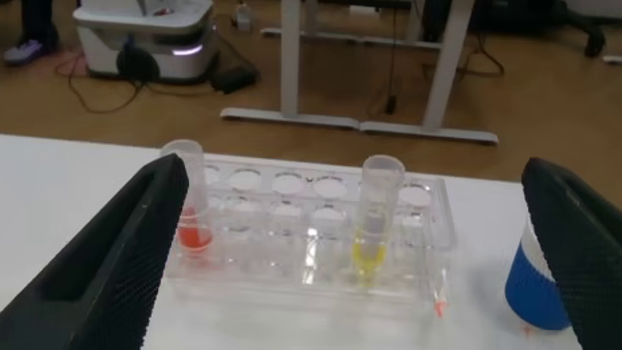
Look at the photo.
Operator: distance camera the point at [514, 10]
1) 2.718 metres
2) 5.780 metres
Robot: 1
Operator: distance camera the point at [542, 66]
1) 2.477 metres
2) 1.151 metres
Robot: 1
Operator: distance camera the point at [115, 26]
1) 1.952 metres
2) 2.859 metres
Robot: 1
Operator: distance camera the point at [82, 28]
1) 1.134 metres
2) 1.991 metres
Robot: 2
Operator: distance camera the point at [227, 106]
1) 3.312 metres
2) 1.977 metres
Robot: 2
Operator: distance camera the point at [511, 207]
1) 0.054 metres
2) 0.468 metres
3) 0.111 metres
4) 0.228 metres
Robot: 2
